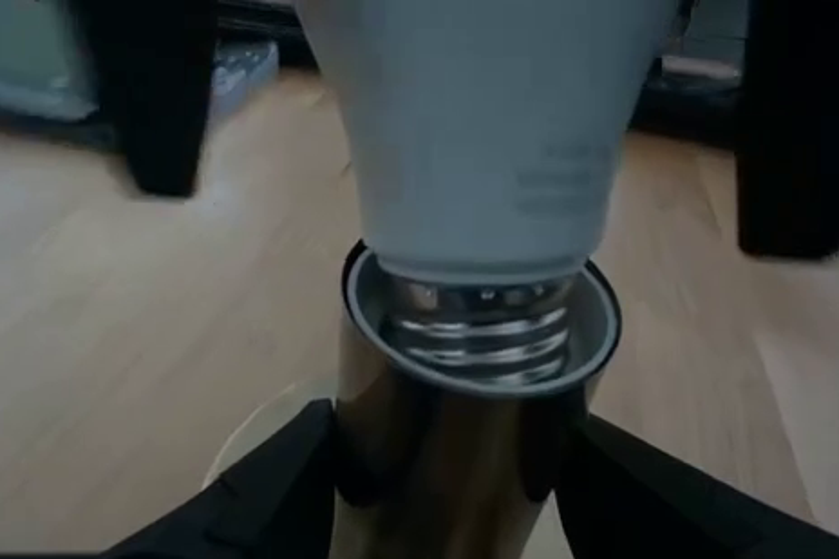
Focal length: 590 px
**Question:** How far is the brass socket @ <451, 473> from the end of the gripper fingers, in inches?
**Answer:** Looks like 0.9 in.

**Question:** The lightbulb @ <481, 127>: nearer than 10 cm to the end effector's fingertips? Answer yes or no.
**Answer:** yes

